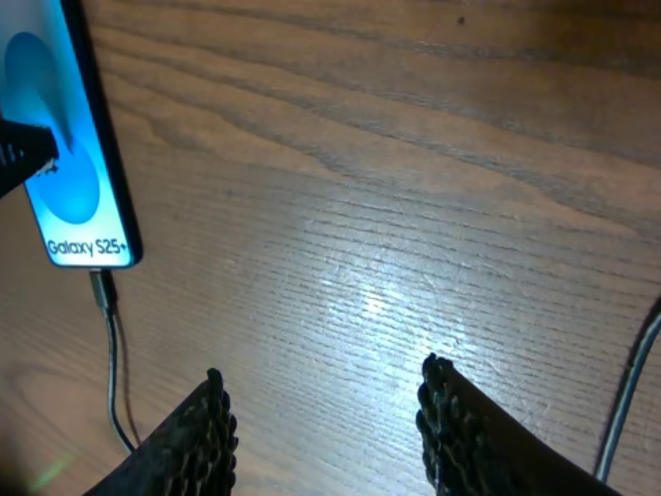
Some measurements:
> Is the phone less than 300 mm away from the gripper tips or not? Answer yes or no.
Yes
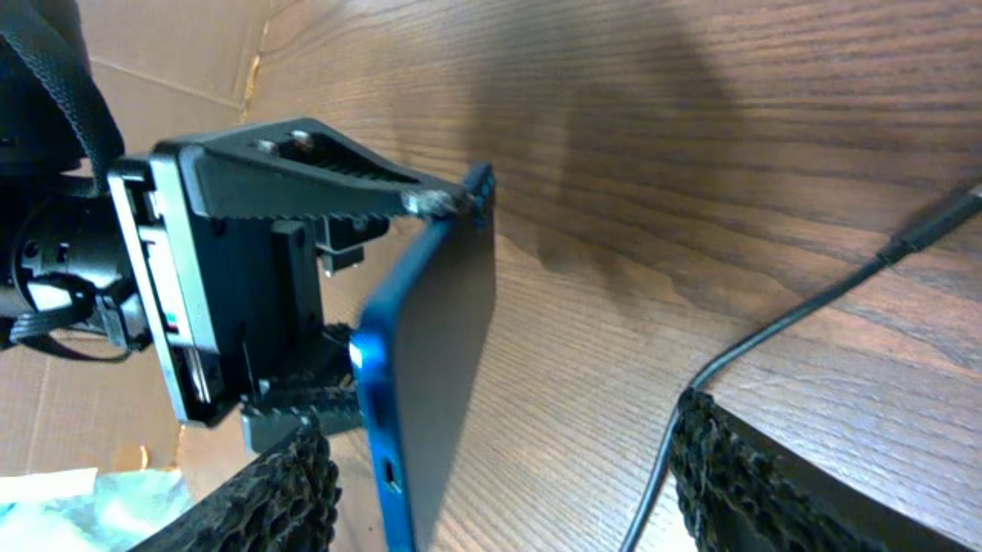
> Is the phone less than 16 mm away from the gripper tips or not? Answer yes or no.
No
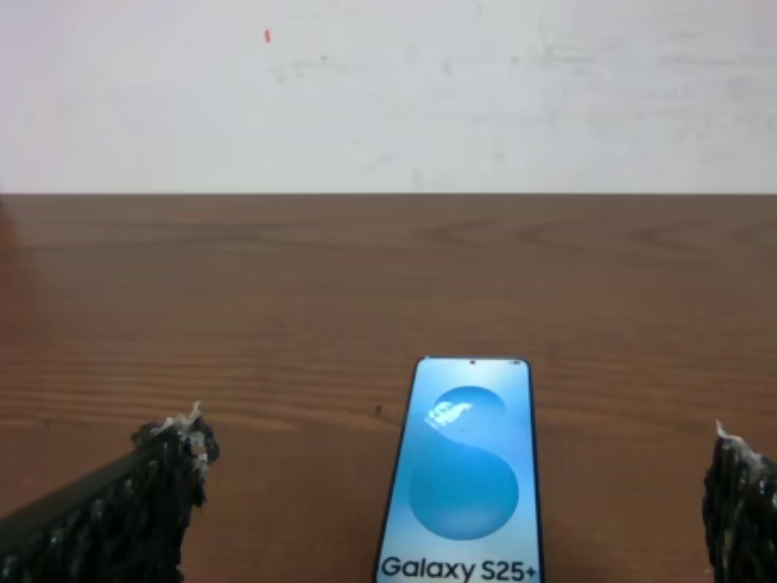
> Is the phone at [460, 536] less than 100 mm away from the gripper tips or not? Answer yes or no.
No
